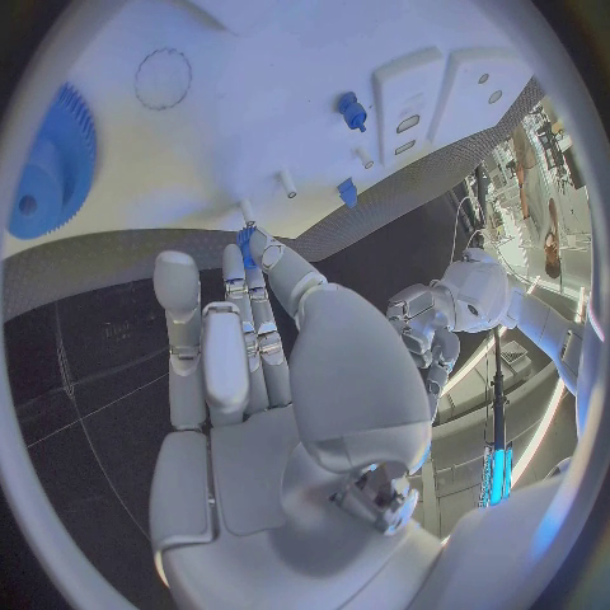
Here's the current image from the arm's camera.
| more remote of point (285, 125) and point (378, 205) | Point (378, 205) |
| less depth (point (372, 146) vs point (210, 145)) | Point (210, 145) |
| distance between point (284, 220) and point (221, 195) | 11 centimetres |
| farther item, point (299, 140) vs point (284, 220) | Point (284, 220) |
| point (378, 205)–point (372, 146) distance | 22 centimetres |
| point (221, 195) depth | 11 centimetres |
